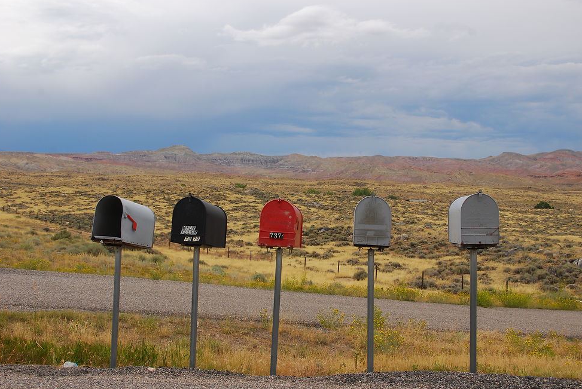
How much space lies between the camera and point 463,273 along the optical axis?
2323 cm

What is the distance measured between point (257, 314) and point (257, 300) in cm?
180

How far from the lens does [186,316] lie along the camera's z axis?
1004 cm

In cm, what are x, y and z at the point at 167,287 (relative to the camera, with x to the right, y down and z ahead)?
(-334, 251, 1362)

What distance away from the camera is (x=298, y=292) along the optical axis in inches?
583

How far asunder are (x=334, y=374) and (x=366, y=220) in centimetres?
175

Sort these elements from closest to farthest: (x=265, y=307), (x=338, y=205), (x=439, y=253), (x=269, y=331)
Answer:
(x=269, y=331), (x=265, y=307), (x=439, y=253), (x=338, y=205)

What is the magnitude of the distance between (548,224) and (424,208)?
13888 mm

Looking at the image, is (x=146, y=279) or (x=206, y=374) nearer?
(x=206, y=374)

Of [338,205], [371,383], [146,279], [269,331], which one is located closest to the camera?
[371,383]

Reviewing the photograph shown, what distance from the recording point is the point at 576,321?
42.1 ft

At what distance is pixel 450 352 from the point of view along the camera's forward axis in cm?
803

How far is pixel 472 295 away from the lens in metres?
5.74

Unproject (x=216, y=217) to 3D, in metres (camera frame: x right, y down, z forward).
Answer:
(-0.91, 0.28, 6.09)

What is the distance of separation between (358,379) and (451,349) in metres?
3.97

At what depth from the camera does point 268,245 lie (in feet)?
19.9

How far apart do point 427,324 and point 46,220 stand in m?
32.4

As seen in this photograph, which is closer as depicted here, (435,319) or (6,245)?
(435,319)

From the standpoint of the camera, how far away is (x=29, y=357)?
5.81 metres

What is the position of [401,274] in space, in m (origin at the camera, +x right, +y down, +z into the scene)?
(5.03, 3.67, 23.00)

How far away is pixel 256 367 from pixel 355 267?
18.9m

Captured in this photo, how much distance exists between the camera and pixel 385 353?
300 inches

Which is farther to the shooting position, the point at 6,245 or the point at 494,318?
the point at 6,245
